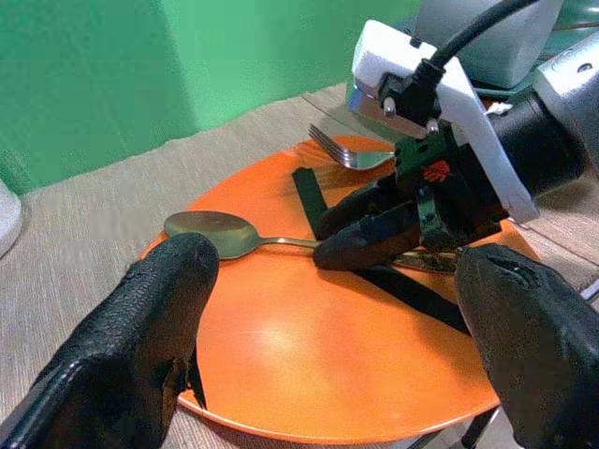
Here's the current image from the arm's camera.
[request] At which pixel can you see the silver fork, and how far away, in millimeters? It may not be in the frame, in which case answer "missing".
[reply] x=349, y=154, 281mm
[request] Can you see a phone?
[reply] no
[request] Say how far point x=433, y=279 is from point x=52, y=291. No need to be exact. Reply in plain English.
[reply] Somewhere around 234mm.
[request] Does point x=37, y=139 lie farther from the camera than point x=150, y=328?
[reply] yes
